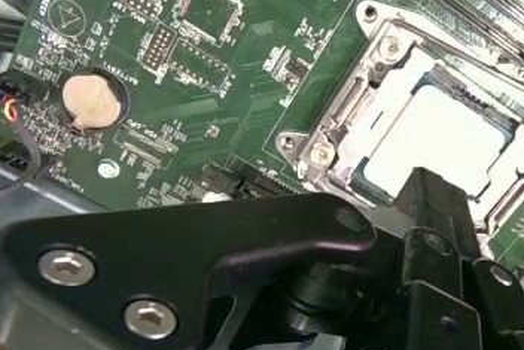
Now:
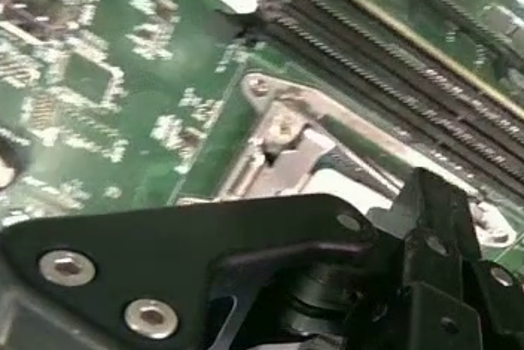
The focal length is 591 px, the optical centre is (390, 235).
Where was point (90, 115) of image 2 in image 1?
[204, 49]
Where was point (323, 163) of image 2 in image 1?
[425, 81]
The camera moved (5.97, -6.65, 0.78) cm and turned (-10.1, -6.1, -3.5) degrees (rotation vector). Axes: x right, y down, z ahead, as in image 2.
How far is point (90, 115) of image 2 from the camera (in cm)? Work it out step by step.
In image 1: (204, 49)
Lens distortion: small
With the camera's turn undone = (204, 49) rotated by (10.1, 6.1, 3.5) degrees = (275, -76)
Parallax in y = -76 − 115 = -191 px
Pixels from centre = -76 − 235 = -311 px
Depth = (focal length × move down − pixels from centre × move ahead) / parallax = (591 × (-6.65) − (-311) × 0.78) / (-191) = (-3930.15 − (-242.58)) / (-191) = -3687.57 / (-191) = 19.3 cm
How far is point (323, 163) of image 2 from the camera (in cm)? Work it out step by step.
In image 1: (425, 81)
Lens distortion: small
With the camera's turn undone = (425, 81) rotated by (10.1, 6.1, 3.5) degrees = (507, -35)
Parallax in y = -35 − 163 = -198 px
Pixels from centre = -35 − 235 = -270 px
Depth = (focal length × move down − pixels from centre × move ahead) / parallax = (591 × (-6.65) − (-270) × 0.78) / (-198) = (-3930.15 − (-210.6)) / (-198) = -3719.55 / (-198) = 18.8 cm
